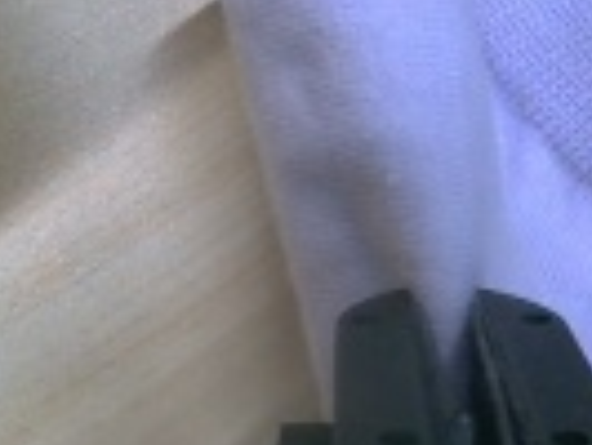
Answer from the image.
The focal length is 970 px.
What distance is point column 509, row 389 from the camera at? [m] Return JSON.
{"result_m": 0.080}
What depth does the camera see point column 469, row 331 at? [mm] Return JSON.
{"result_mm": 94}
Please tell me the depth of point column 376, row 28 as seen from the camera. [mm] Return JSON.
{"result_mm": 90}
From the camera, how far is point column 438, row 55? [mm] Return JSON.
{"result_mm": 91}
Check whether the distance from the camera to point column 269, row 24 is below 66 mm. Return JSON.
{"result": false}
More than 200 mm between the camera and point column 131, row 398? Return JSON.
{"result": false}
